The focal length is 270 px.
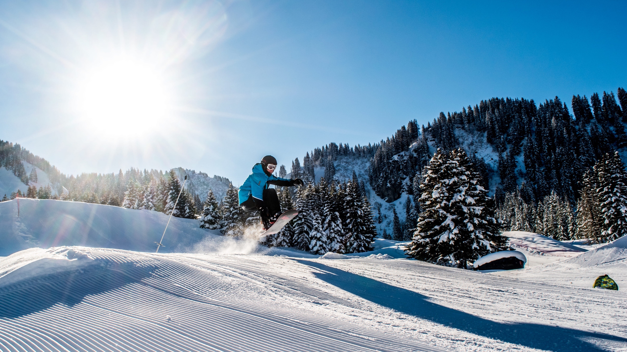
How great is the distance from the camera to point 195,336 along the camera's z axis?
308 centimetres

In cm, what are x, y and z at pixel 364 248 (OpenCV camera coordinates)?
(657, 930, 3469)

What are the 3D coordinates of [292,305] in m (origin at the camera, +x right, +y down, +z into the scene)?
(-0.38, 2.31, 4.81)

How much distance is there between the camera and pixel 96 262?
5.82m

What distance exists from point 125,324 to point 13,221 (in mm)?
32489

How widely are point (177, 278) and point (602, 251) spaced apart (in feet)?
63.3

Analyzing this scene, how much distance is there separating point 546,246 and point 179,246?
4297 cm

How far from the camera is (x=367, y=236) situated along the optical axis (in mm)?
35500

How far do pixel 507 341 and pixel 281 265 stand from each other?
825 cm

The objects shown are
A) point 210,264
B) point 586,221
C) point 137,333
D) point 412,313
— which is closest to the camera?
point 137,333

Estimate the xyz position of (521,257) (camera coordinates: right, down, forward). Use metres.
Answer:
(12.34, 4.86, 16.08)

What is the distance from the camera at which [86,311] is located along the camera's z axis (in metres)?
3.79

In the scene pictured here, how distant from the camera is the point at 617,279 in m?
10.2

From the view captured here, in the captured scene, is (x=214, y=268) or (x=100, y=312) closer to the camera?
(x=100, y=312)

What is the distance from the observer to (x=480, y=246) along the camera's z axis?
17.5 meters

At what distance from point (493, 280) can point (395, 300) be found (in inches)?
230

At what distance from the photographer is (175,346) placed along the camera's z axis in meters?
2.82

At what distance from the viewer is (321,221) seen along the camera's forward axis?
3416 centimetres

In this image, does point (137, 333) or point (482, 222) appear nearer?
point (137, 333)

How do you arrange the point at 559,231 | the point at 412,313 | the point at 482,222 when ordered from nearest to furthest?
the point at 412,313
the point at 482,222
the point at 559,231

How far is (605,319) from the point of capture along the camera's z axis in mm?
5070

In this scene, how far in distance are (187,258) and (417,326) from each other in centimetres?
749

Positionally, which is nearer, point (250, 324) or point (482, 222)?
point (250, 324)
